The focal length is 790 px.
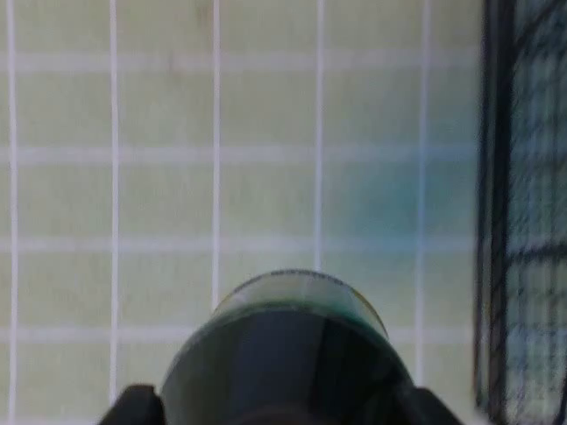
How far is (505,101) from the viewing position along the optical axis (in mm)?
366

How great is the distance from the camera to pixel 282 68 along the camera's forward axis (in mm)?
368

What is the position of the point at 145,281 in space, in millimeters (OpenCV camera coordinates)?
(-65, 33, 371)

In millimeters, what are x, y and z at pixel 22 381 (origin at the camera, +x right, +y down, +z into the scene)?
(-124, 80, 370)

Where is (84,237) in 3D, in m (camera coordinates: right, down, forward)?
(-0.094, 0.012, 0.371)

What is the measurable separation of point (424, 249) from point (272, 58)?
0.370ft

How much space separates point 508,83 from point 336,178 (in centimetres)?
8.8

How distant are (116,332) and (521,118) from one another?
0.696ft

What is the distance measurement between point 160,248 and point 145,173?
3.6 cm

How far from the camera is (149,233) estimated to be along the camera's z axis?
0.371m

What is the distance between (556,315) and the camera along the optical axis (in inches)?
14.42

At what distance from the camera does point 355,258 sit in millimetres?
369

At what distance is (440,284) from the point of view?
36.8cm

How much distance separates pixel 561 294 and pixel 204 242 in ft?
0.545

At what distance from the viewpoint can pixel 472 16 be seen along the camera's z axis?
1.197 feet

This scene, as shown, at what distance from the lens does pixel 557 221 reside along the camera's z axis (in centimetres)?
36.5

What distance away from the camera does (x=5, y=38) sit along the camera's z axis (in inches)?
14.58

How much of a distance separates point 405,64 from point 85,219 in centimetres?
16.5
